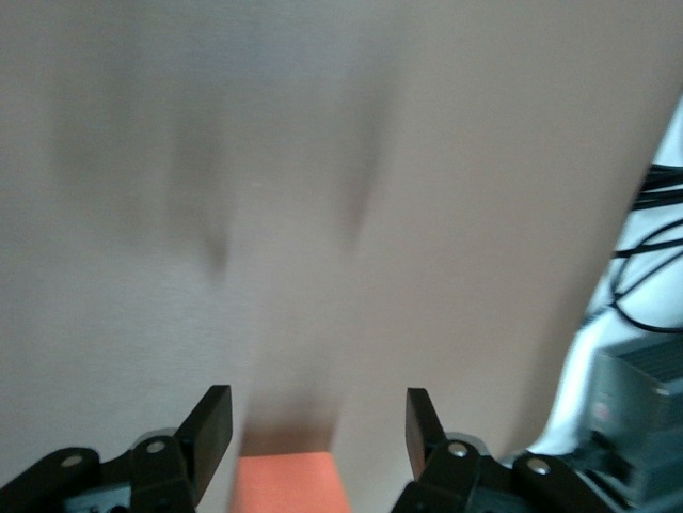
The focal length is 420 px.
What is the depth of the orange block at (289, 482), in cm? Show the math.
True size: about 6.2 cm
Endpoints: (236, 482), (340, 482)
Size in the image = 340 - 236 = 104 px
Depth = focal length * true size / size in the image = 420 * 6.2 / 104 = 25.0 cm
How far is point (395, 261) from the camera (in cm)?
24.3
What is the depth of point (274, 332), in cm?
23.3
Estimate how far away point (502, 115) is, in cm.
23.5
